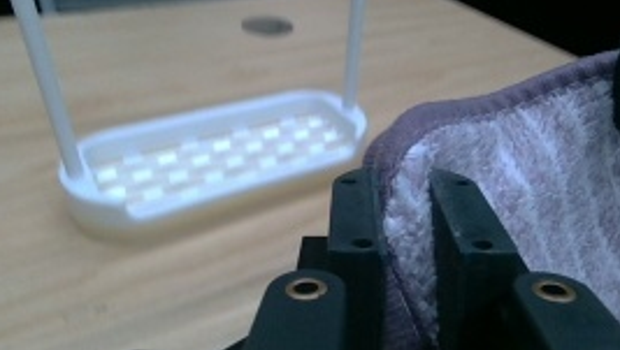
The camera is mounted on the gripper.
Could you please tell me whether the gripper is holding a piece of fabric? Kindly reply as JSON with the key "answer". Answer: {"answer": "yes"}
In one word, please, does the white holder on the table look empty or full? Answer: Empty
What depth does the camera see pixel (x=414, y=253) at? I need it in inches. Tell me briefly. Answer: Roughly 3.4 inches.
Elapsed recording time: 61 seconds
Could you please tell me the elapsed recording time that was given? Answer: 61 seconds
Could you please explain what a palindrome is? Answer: A palindrome is a word or phrase that reads the same forwards and backwards, such as "level".
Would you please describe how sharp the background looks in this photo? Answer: Soft and blurry
